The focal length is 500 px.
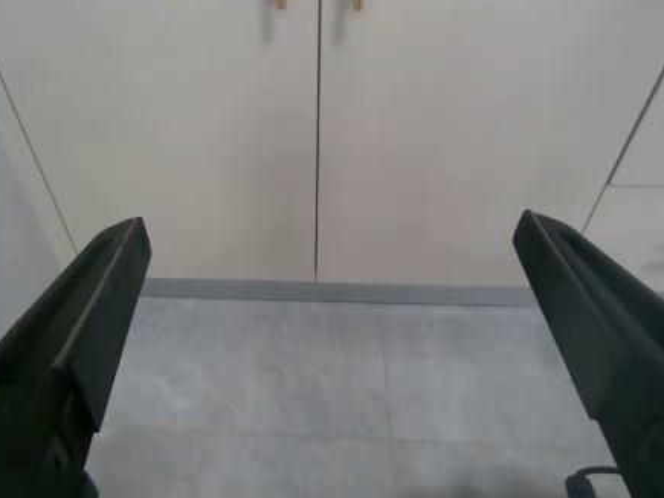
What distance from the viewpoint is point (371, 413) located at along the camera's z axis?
820 millimetres

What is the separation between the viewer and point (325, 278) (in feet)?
2.79

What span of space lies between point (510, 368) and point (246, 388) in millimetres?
464

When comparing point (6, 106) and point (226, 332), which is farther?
point (226, 332)

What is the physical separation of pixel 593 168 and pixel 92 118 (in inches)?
26.75

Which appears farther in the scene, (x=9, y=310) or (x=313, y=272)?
(x=313, y=272)

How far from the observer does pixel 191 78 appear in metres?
0.60

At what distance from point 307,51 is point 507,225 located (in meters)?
0.41

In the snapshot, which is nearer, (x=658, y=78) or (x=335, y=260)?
(x=658, y=78)

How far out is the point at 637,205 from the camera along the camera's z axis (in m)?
0.76

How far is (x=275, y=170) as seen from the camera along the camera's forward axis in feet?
2.27

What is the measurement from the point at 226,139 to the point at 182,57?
120 millimetres

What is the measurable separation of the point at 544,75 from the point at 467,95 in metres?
0.09

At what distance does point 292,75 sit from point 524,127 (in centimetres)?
30.7

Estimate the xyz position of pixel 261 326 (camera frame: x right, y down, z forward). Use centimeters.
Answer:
(-13.3, 14.5, 93.1)

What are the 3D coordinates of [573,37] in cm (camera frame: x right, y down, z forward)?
(27.3, -24.0, 57.9)

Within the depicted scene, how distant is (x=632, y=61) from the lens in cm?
60.2

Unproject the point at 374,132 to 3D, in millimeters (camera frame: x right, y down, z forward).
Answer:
(55, -153, 657)

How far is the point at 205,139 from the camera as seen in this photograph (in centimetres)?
65.6

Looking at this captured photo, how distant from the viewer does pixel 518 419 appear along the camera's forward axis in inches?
32.53

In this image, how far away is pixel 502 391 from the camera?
2.818 ft
